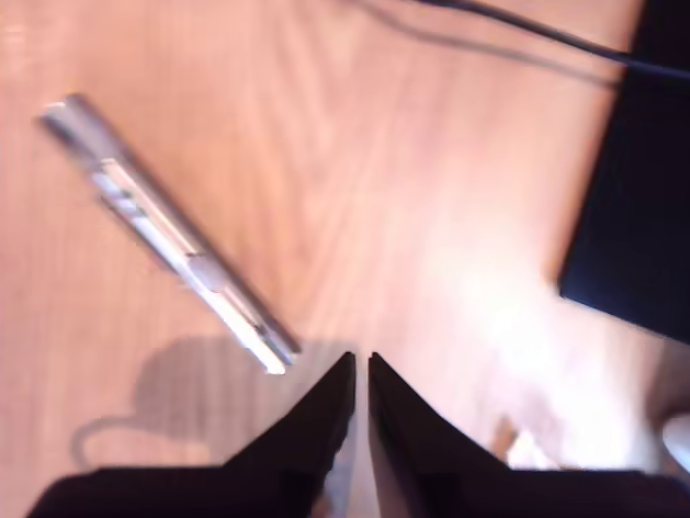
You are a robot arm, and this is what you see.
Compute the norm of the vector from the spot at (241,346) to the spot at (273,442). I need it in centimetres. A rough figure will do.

Around 11 cm, point to point.

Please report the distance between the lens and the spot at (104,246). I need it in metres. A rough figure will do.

It's 0.17 m away.

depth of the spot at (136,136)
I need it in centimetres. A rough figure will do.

Depth: 17 cm.

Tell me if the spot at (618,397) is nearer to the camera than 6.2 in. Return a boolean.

false

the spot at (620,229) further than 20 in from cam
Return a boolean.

false

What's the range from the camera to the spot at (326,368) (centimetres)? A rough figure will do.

Roughly 20 cm from the viewpoint.

